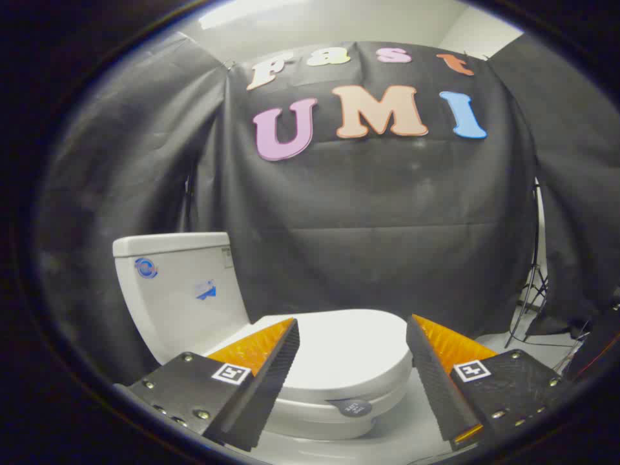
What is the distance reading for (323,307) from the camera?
0.792 metres

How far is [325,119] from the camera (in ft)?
2.519

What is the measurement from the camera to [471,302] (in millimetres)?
605

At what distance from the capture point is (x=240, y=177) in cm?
89.3

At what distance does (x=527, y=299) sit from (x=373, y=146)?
40.21 inches

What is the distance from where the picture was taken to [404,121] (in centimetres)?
69.4

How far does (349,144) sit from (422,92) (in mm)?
500

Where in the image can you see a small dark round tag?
(350, 406)

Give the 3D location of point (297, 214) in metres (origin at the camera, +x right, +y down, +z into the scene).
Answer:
(-0.050, -0.081, 0.818)

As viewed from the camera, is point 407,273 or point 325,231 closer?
point 407,273

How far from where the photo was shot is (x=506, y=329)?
0.546 metres

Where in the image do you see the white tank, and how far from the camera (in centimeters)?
[179,291], 41.3 centimeters

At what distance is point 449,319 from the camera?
62.6cm

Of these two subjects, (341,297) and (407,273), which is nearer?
(407,273)

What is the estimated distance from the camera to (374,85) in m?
0.715

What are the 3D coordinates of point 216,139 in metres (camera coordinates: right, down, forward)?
(-0.482, -0.507, 0.869)

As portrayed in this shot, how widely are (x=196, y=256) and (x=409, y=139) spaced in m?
0.865

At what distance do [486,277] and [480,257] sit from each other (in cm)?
10.4

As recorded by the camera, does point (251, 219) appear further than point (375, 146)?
Yes
